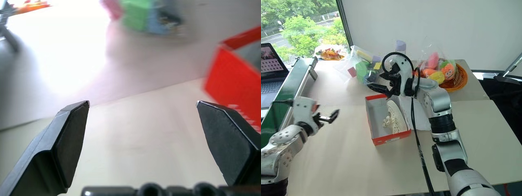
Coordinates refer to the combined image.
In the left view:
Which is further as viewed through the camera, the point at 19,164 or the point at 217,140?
the point at 217,140

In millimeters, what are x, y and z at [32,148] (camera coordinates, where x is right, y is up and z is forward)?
(-37, -19, 60)

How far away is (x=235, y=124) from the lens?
0.068 metres

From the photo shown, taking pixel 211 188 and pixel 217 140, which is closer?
pixel 211 188

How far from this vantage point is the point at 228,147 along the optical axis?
71mm

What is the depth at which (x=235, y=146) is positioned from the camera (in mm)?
67

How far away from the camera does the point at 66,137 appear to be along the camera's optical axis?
0.223 feet

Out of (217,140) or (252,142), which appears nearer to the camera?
(252,142)

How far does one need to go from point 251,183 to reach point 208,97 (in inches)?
6.97

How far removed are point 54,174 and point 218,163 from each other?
76 millimetres

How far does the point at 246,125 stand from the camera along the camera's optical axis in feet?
0.221

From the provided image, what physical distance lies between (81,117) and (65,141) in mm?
24

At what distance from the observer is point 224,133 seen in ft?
0.246

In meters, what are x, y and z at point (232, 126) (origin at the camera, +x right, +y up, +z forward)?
(0.044, -0.012, 0.069)

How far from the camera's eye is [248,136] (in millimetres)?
62

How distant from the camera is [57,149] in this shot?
60 mm
